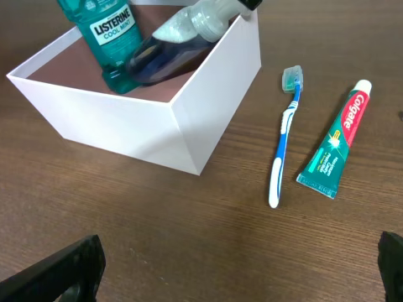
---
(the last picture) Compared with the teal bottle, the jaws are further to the right in the image.
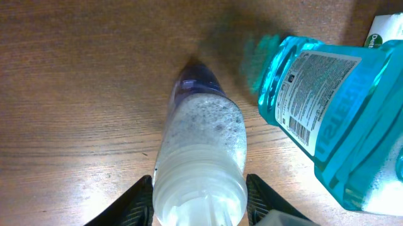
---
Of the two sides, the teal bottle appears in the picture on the right.
